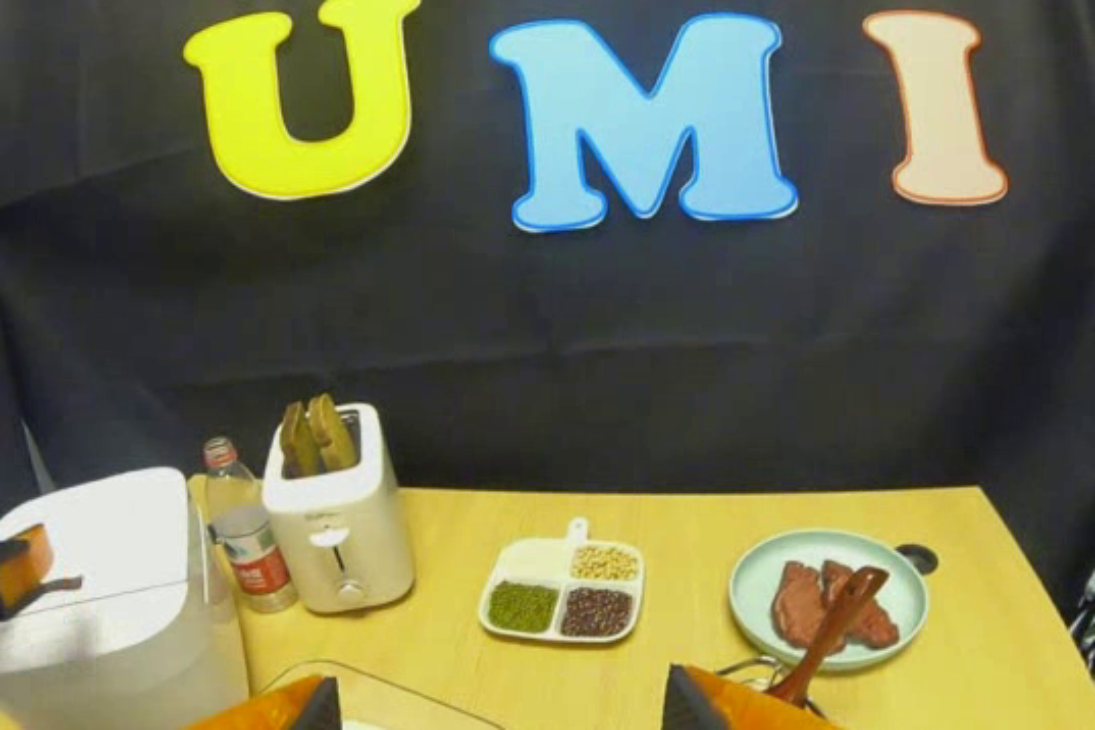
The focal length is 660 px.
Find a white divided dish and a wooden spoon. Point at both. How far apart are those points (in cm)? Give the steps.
White divided dish: at (537, 559), depth: about 67.1 cm
Wooden spoon: at (863, 580), depth: about 34.4 cm
Offset across the image: about 18.9 cm
Depth offset = 67.1 - 34.4 = 32.7 cm
Distance = sqrt(offset across the image^2 + depth offset^2) = sqrt(18.9^2 + 32.7^2) = 37.8 cm
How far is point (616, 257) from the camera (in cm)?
73.2
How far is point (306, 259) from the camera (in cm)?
78.3
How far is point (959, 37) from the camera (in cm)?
51.0
